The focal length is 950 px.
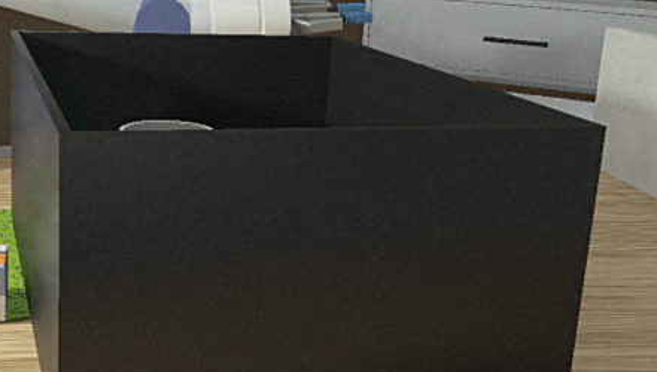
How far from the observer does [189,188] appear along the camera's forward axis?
1.509 ft

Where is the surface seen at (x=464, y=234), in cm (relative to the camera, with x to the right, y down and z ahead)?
(7.3, 2.6, 52.6)

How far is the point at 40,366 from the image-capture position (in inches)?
22.03

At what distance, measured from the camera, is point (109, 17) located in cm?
105.8

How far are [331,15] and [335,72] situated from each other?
30.7cm

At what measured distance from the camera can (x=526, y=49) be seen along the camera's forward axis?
212.6 centimetres

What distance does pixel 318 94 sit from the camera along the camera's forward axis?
899 mm

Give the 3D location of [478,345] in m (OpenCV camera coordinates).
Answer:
(0.085, 0.091, 0.550)

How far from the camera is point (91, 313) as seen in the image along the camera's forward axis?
0.459 meters

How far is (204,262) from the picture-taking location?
1.555 ft

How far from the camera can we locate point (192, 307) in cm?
47.8

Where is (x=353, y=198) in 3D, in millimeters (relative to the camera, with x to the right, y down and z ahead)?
(13, 6, 495)

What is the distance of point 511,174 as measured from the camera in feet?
1.728
